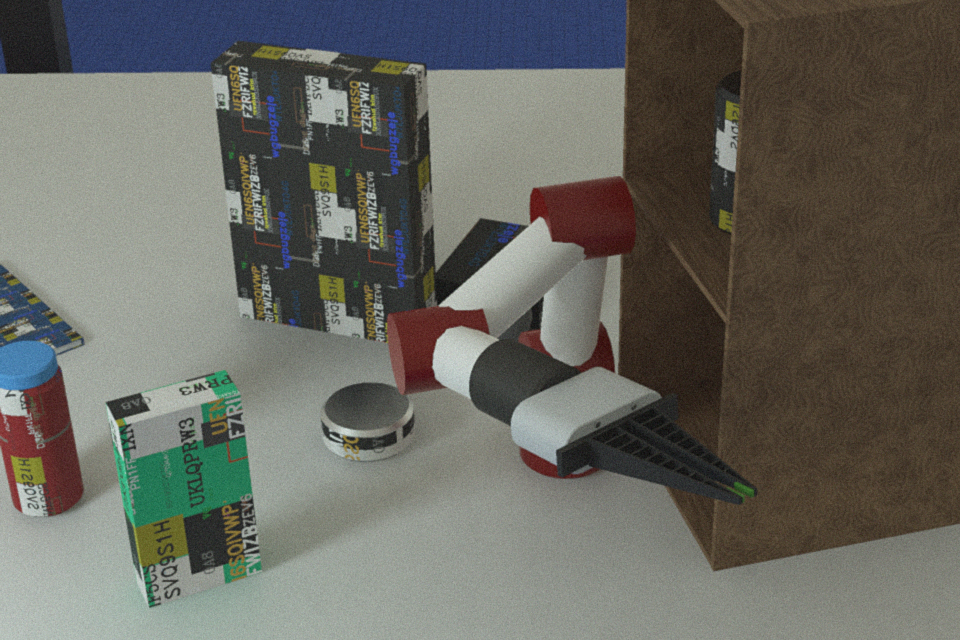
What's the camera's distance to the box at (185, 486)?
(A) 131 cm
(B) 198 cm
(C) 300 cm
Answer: (A)
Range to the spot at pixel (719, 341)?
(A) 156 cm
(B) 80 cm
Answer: (A)
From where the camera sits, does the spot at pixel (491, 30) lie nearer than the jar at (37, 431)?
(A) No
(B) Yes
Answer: (A)
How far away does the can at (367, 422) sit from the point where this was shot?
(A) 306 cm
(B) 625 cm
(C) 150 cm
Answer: (C)
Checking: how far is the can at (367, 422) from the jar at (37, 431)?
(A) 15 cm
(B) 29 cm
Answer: (B)
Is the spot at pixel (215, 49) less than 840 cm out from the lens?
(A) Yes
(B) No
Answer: (A)
